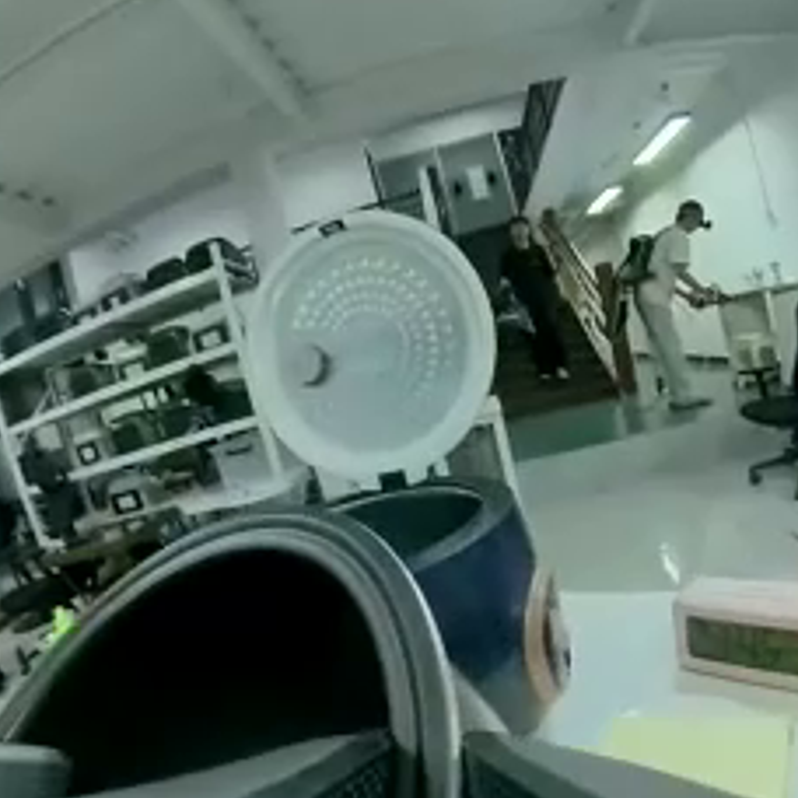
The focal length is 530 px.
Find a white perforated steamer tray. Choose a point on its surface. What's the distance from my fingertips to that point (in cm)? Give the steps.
Where the fingertips would meet: pixel (402, 727), depth ≈ 10.7 cm
White perforated steamer tray: pixel (369, 327), depth ≈ 52.2 cm
Forward = object depth − fingertip depth = 52.2 − 10.7 = 41.5 cm
Right of the fingertips ≈ -6.0 cm
Down from the fingertips ≈ -20.6 cm
Total distance = √(forward² + right² + down²) = √(41.5² + (-6.0)² + (-20.6)²) = 46.7 cm
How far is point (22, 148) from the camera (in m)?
2.246
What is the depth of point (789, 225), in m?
3.297
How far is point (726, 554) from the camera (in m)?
2.071
